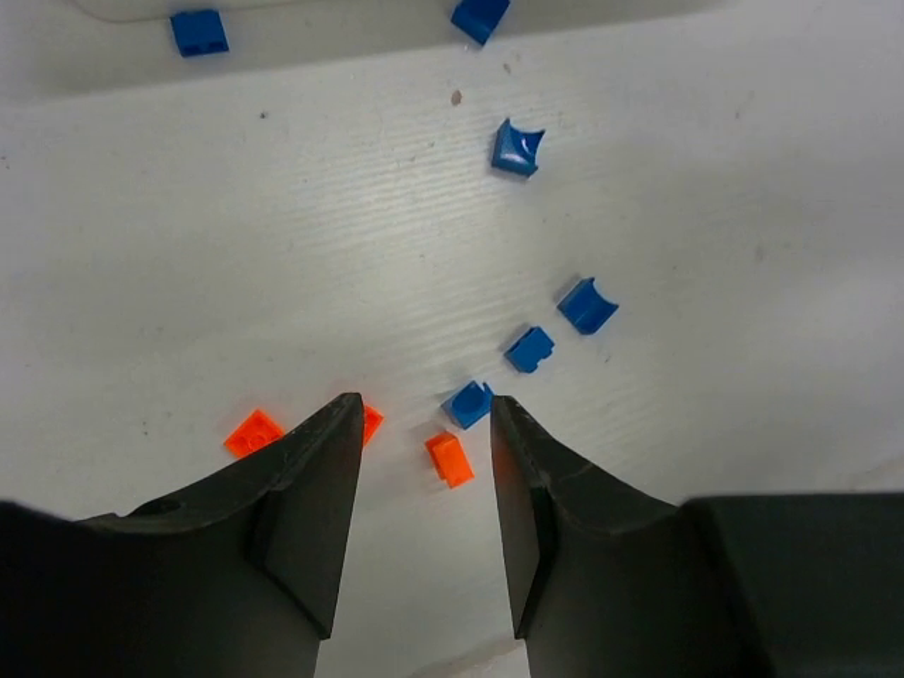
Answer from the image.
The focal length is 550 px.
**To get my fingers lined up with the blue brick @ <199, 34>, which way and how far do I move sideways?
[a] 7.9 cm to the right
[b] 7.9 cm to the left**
b

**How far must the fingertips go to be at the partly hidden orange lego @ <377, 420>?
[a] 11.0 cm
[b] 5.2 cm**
b

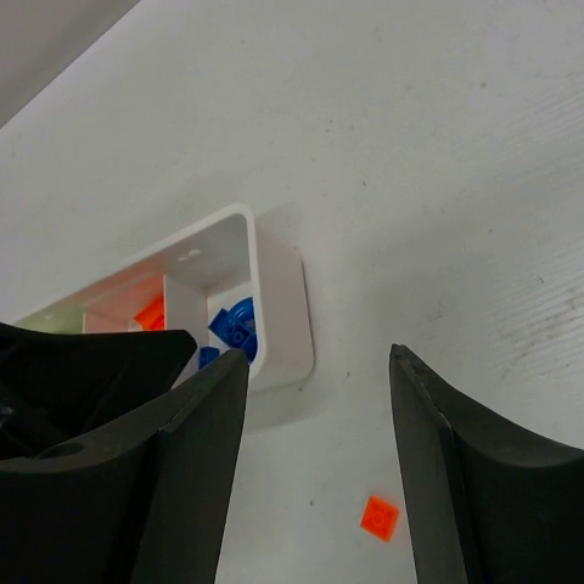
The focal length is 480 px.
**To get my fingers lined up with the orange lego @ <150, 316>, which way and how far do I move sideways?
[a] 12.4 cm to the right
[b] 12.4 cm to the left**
b

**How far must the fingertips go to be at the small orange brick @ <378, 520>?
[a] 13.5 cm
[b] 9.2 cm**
a

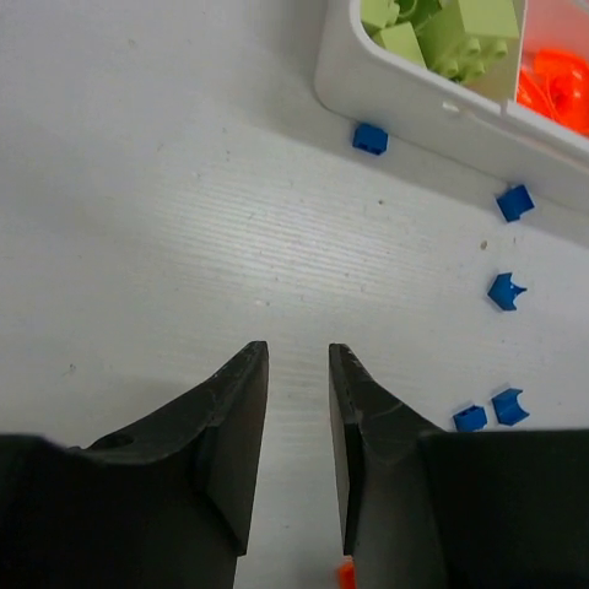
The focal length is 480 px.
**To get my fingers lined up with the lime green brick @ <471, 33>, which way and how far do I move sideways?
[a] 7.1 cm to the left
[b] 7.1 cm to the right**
b

